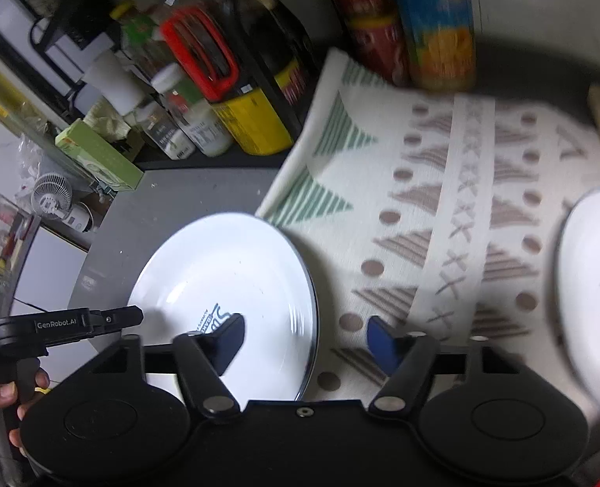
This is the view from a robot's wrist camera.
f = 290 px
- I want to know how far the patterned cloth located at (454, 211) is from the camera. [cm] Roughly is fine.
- I'd estimate 21 cm.
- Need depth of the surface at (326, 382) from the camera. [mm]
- 192 mm.
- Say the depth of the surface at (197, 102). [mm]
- Somewhere near 299 mm.
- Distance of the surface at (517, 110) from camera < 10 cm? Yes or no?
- no
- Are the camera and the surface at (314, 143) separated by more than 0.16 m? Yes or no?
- yes
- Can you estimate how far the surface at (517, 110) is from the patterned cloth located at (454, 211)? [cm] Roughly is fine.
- Close to 15 cm.
